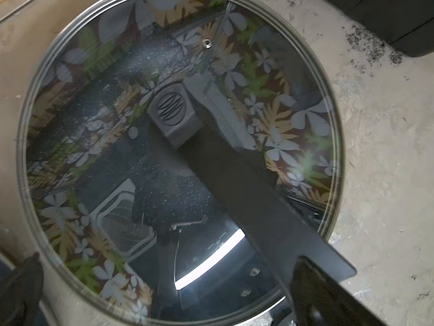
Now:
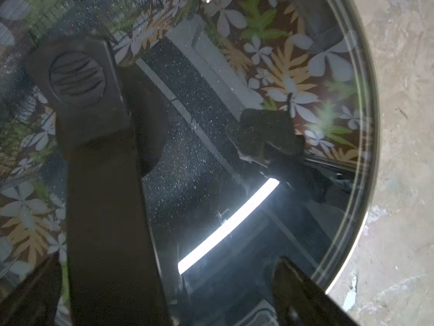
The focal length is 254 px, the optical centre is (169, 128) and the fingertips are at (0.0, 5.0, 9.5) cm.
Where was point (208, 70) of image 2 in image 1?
[217, 114]
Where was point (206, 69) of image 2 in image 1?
[216, 112]
